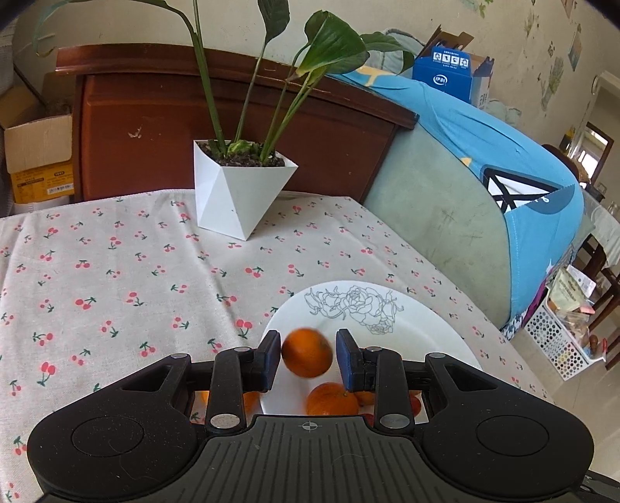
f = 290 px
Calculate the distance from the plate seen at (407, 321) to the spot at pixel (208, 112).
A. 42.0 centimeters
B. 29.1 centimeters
B

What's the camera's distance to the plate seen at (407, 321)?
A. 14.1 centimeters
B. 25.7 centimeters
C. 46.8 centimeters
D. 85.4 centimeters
B

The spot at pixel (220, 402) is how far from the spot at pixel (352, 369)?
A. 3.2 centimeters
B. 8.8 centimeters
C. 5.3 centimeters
C

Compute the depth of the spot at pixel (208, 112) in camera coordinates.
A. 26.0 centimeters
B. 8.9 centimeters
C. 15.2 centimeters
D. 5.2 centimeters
A

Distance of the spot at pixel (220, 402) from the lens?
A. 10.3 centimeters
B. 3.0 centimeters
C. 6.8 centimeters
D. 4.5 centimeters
C

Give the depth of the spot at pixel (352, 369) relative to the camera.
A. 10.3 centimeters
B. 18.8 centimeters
A

